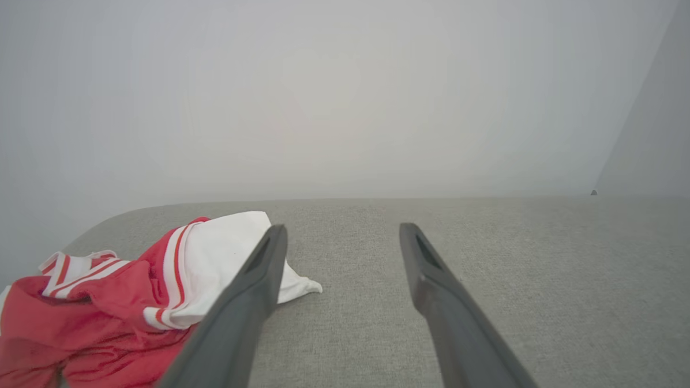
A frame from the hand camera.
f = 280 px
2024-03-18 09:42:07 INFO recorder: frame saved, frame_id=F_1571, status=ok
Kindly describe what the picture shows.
The picture shows two dark gripper fingers above a grey surface, with a crumpled red and white cloth item lying at the left and a pale wall behind.
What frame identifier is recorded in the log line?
F_1571
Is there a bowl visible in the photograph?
No, there is not.
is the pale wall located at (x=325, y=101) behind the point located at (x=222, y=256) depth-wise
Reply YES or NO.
YES
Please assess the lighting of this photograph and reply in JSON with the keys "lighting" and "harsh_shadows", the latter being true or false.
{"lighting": "soft and diffuse", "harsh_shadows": false}
